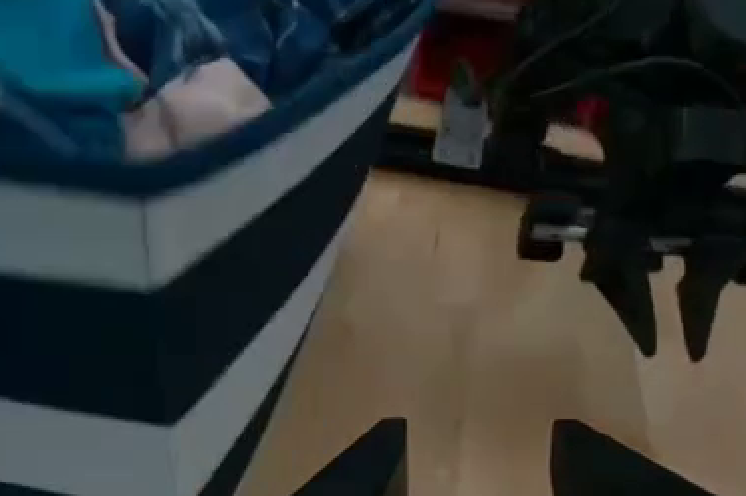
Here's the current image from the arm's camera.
Lining up the fingers on the light blue garment located at <18, 16> means moving them 7.2 inches to the left and 3.6 inches up.
The depth of the light blue garment located at <18, 16> is 10.7 inches.
